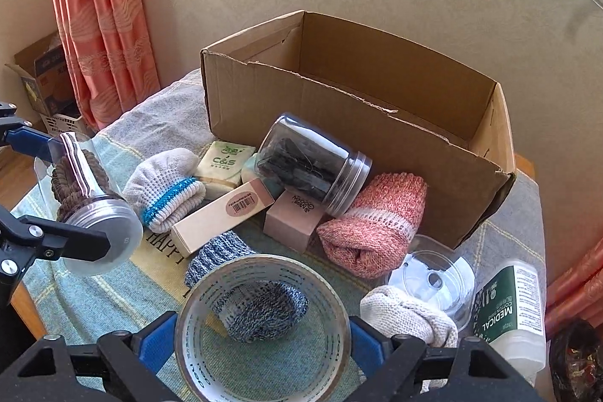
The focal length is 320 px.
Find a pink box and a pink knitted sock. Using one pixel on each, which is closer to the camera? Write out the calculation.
Pink box: pixel (295, 221), depth ≈ 24.1 cm
Pink knitted sock: pixel (376, 221), depth ≈ 19.8 cm
Comparison: 19.8 < 24.1
Answer: pink knitted sock
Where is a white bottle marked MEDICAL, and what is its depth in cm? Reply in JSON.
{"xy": [512, 315], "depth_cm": 16.2}
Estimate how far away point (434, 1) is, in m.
0.414
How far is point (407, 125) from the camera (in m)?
0.197
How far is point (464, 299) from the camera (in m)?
0.192
